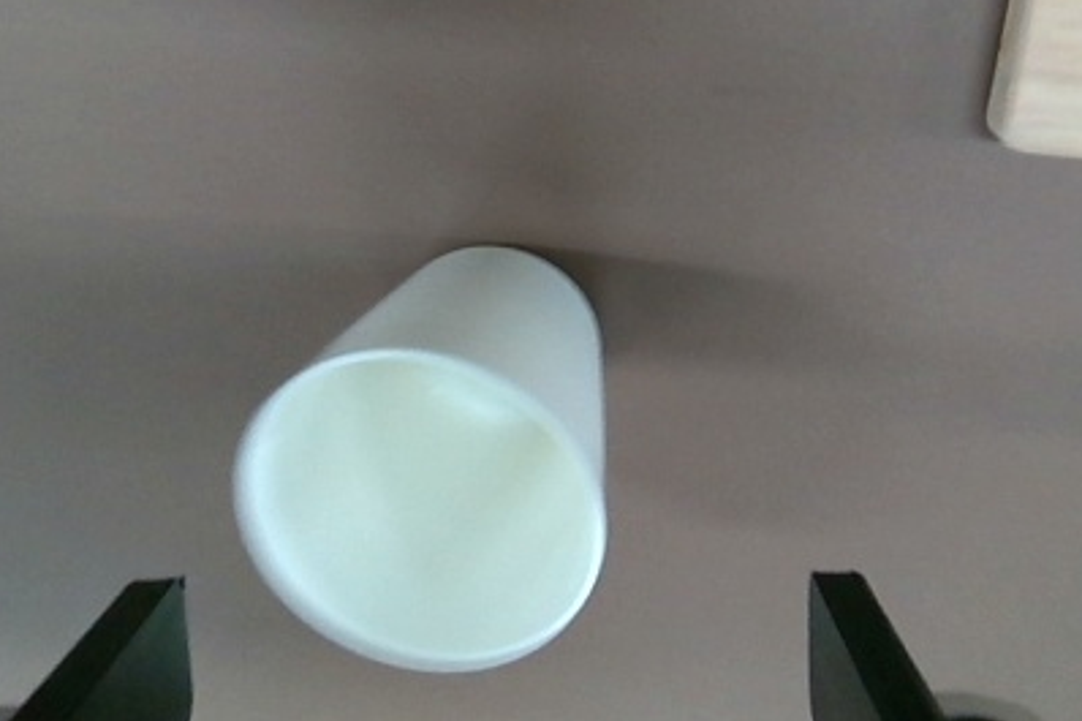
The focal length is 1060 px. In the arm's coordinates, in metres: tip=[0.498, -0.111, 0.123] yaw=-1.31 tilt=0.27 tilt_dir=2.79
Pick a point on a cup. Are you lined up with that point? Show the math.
Cup: pixel (449, 569)
Going straight down, the gripper lands at: (558, 400)
Offset right in the picture ~ -0.023 m
Offset up in the picture ~ -0.041 m
Picture right, in the arm's axes = (cos(yaw), sin(yaw)) = (cos(-1.31), sin(-1.31)) = (0.258, -0.966)
Picture up, in the arm's axes = (-sin(yaw), cos(yaw)) = (0.966, 0.258)
Move = offset right * picture right + offset up * picture up = -0.023 * (0.258, -0.966) + (-0.041) * (0.966, 0.258) = (-0.046, 0.012) m
New position = tip + move = (0.498, -0.111) + (-0.046, 0.012) = (0.452, -0.099) m
Distance to move = sqrt((-0.046)**2 + 0.012**2) = 0.048 m
Lined up (within 0.02 m)? 0.048 >= 0.02, so no
